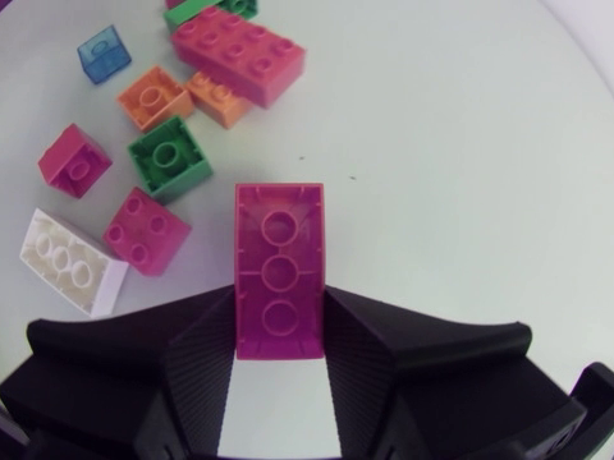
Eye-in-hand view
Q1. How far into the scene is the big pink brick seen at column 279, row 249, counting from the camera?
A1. 10.3 cm

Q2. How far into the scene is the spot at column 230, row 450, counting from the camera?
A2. 12.2 cm

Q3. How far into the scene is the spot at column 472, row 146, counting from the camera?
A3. 16.9 cm

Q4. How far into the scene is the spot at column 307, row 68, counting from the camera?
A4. 16.2 cm

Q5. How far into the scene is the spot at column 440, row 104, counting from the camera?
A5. 17.1 cm

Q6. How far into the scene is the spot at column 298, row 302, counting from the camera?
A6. 10.0 cm

